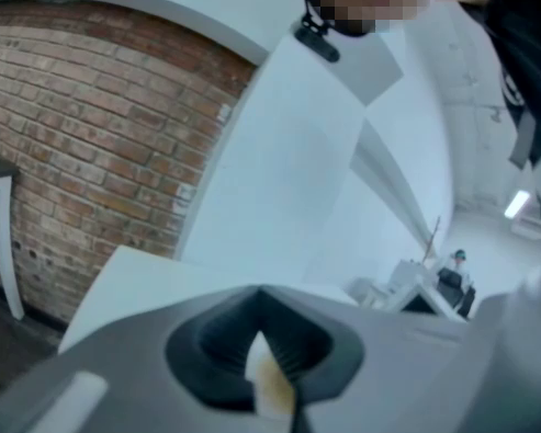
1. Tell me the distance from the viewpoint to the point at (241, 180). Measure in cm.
38.9
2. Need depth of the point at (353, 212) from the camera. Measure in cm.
95.4
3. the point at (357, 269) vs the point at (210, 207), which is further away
point at (357, 269)
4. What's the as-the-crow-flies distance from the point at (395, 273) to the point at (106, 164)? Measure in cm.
172.7
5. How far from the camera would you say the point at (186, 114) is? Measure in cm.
42.8
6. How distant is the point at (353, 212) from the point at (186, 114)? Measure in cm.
98.1
